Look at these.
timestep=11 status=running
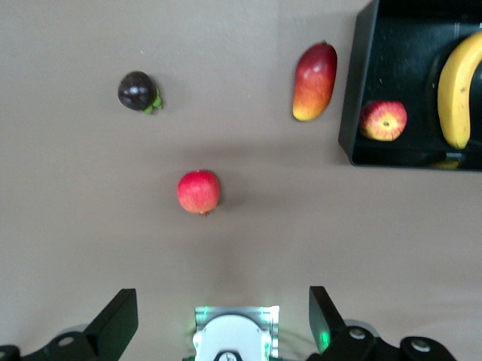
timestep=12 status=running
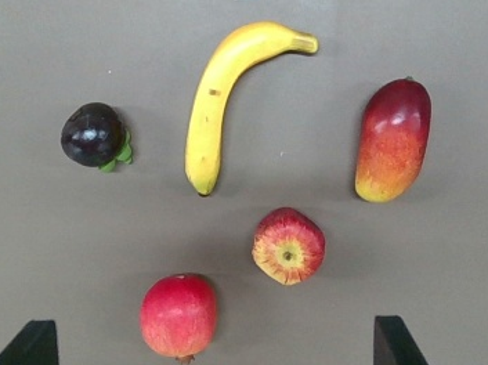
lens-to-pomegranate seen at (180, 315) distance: 50 centimeters
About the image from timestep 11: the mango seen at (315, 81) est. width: 6 centimeters
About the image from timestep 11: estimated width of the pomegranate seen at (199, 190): 8 centimeters
